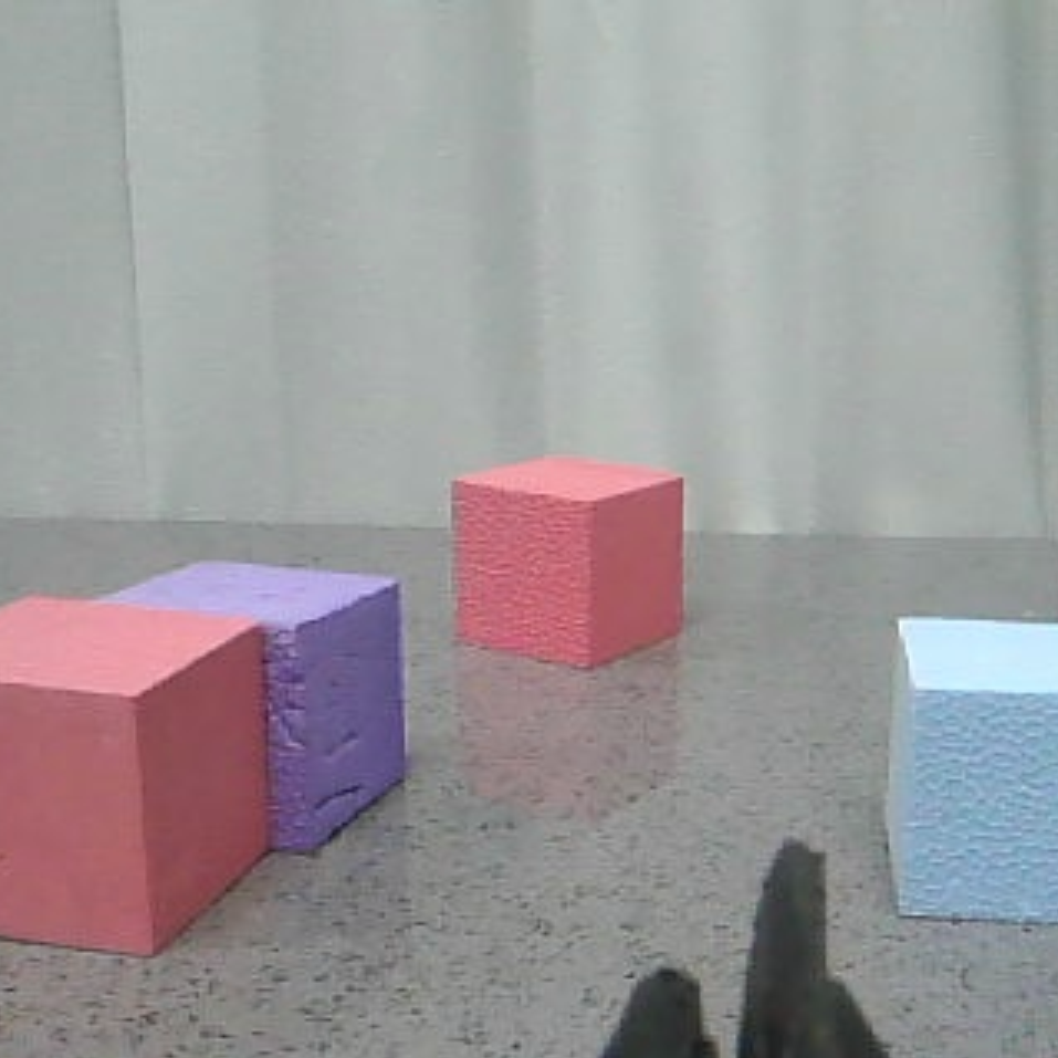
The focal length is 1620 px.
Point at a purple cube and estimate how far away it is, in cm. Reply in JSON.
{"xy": [300, 694], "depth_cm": 40.3}
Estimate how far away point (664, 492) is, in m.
0.59
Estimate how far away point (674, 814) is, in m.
0.45
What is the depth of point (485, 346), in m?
0.77
